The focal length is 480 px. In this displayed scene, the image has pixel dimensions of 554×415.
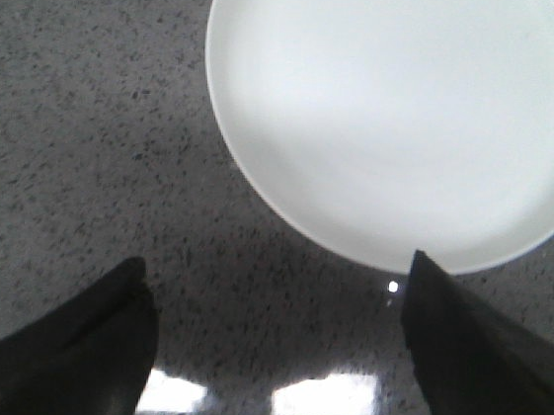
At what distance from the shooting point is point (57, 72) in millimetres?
219

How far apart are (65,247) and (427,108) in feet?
0.56

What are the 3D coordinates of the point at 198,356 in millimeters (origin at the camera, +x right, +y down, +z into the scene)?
(-32, 60, 201)

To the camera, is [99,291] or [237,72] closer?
[99,291]

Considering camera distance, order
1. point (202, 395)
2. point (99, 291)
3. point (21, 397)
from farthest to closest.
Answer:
point (202, 395) > point (99, 291) > point (21, 397)

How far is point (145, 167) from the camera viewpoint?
21.3 cm

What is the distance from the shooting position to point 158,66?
8.74 inches

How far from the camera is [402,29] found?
229mm

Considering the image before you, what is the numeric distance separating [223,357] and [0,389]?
141mm

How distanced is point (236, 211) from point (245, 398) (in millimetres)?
76

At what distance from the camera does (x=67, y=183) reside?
21.1cm

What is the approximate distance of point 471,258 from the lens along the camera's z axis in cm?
20.0

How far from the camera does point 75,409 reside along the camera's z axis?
80 mm

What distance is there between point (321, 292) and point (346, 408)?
0.05 m

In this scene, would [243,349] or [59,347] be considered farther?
[243,349]

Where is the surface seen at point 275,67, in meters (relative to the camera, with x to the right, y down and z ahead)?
(-0.001, -0.065, 0.223)

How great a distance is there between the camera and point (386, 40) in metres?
0.23

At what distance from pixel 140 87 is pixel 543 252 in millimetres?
195

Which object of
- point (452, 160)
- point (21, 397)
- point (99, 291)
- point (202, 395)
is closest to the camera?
point (21, 397)

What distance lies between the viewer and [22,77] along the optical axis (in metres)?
0.22

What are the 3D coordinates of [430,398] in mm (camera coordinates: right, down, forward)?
(31, 39, 101)

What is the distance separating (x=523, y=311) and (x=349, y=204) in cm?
8.8

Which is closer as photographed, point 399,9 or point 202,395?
point 202,395
